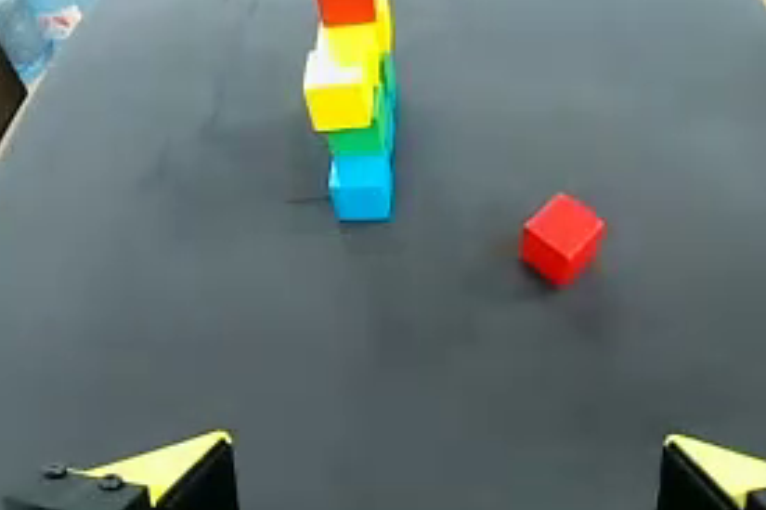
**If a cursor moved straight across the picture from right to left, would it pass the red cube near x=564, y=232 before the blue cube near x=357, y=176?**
yes

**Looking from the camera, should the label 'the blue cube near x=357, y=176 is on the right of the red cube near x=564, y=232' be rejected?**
yes

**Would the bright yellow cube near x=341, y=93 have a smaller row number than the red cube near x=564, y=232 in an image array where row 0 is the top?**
yes

